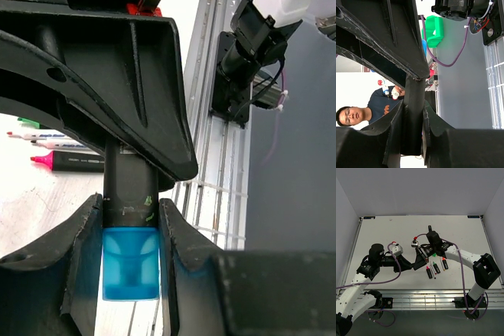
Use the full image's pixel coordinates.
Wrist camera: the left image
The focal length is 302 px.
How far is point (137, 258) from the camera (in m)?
0.13
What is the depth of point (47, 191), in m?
0.37
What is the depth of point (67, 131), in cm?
15.9
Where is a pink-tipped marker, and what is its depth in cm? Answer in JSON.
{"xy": [77, 161], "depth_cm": 38.4}
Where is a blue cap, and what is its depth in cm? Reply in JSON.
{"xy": [130, 265], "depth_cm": 13.1}
